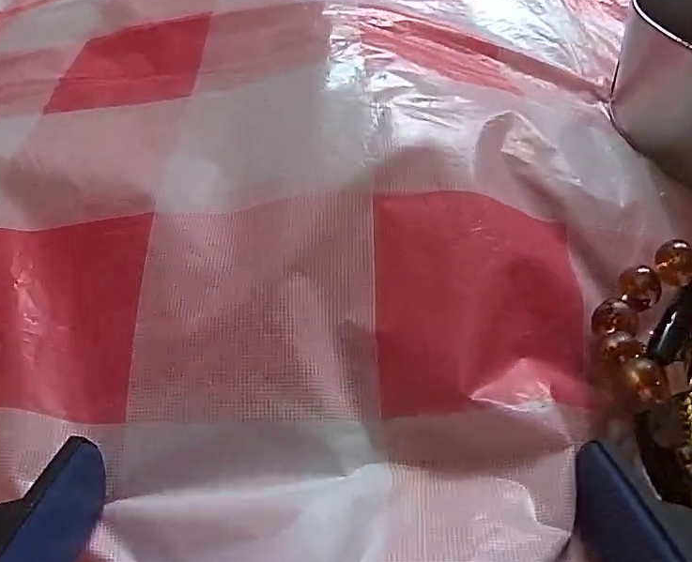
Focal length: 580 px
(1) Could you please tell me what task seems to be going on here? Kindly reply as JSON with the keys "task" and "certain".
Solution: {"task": "unclear; the gripper is open with nothing held between its jaws, possibly about to pick up something nearby", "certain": false}
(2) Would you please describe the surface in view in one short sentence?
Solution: The surface is covered with a shiny, wrinkled plastic sheet in a red and white checked pattern.
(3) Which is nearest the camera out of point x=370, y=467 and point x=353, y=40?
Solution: Point x=370, y=467
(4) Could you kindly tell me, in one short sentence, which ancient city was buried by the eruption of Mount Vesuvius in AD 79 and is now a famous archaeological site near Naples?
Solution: The Roman city of Pompeii was buried by that eruption.
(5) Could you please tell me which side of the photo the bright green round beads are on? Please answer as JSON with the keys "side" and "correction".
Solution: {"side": "right", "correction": "The round beads are amber-brown, not bright green."}
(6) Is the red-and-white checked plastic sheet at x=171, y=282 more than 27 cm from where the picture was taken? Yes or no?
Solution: No
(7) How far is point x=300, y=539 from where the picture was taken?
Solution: 9.7 cm
